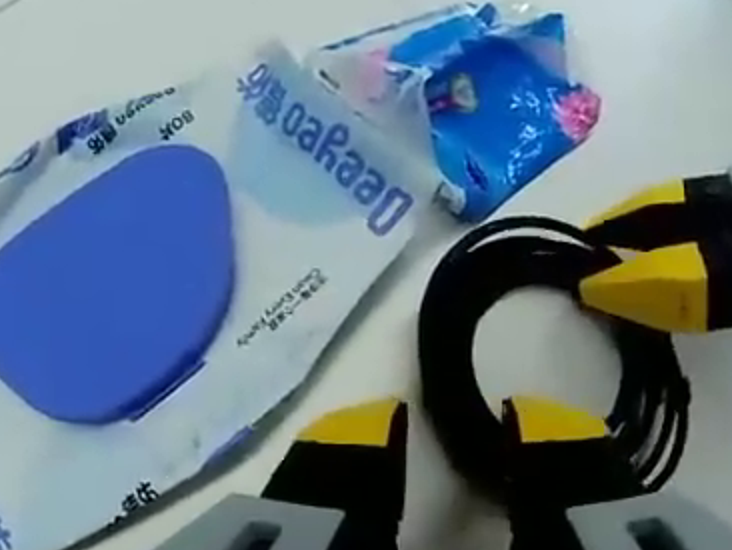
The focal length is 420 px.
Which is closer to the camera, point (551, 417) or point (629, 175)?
point (551, 417)

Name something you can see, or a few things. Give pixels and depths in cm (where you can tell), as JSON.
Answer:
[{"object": "coiled black cable", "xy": [443, 341]}, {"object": "blue lid", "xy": [105, 291], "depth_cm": 11.3}, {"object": "blue tissue pack", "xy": [495, 101], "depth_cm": 18.1}]

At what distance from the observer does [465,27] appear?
200 millimetres

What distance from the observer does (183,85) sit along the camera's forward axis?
0.15m

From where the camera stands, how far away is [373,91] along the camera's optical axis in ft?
0.44

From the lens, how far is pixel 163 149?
135 mm

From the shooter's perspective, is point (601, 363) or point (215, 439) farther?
point (601, 363)

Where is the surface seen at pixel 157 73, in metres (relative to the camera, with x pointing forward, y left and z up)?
(0.158, 0.099, 0.084)

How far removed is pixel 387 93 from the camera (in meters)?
0.13

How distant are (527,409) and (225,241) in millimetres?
99

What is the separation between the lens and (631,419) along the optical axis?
13.4 centimetres

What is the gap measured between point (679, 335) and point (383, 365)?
0.15 meters

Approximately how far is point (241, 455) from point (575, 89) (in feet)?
0.77

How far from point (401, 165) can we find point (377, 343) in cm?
5.8

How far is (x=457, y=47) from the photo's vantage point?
150 mm

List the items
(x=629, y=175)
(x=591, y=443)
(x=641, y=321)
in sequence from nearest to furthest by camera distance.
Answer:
1. (x=591, y=443)
2. (x=641, y=321)
3. (x=629, y=175)

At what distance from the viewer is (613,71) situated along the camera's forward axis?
24.2 centimetres

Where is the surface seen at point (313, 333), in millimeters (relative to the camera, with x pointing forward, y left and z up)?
(120, 15, -17)
